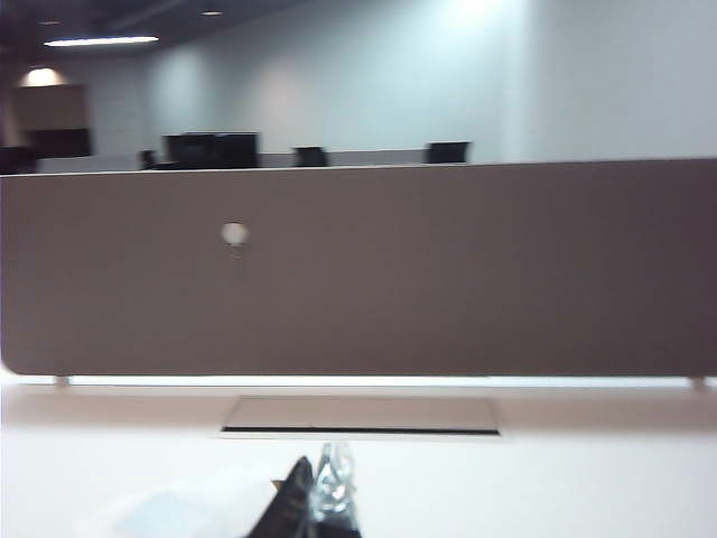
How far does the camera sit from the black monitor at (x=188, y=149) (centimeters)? 297 centimetres.
